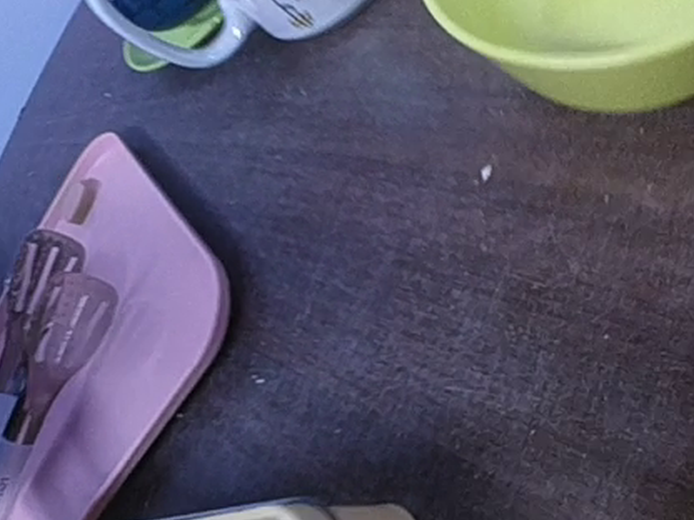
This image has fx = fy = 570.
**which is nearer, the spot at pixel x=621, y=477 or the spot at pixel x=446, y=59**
spot at pixel x=621, y=477

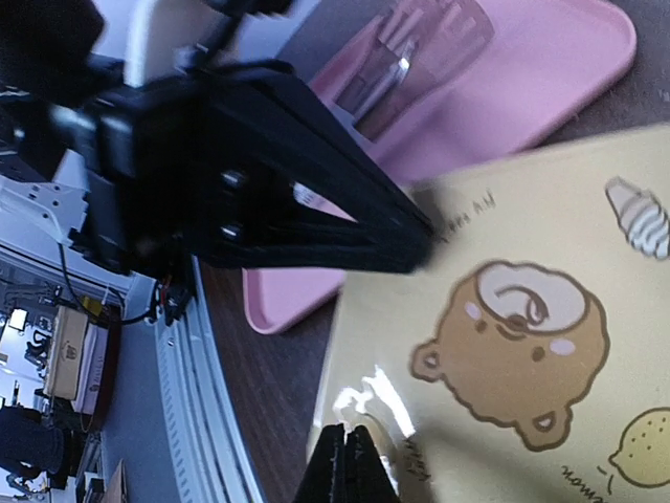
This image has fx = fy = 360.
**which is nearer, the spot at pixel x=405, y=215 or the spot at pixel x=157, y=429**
spot at pixel x=405, y=215

